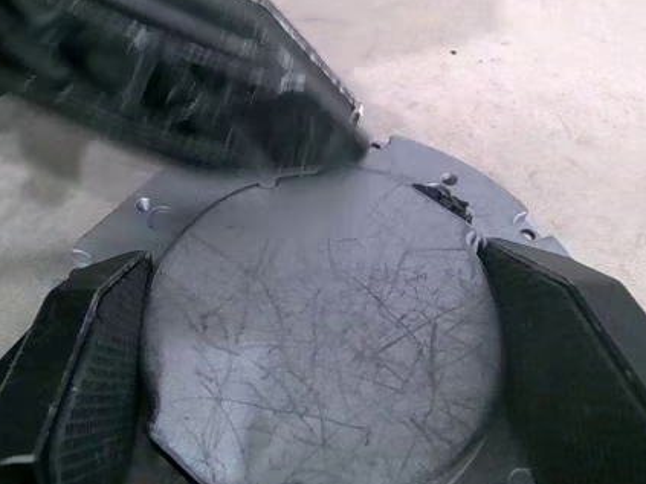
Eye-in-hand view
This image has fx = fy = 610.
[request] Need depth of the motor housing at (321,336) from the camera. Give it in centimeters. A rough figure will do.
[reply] 9
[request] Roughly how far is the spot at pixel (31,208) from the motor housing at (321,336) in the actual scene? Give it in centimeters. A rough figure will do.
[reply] 8
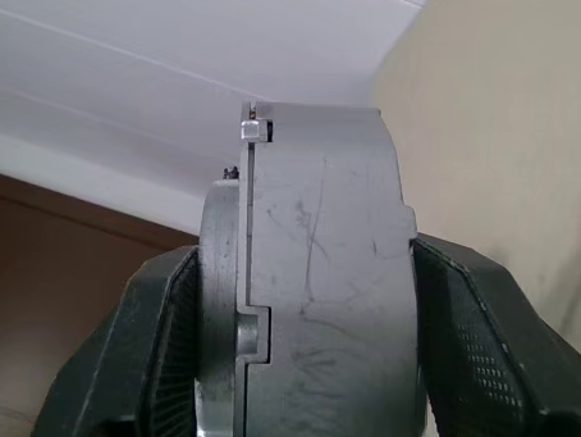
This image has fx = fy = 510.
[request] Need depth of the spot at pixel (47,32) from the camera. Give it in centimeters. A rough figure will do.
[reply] 91
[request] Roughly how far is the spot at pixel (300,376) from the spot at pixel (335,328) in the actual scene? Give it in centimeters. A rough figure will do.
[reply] 1
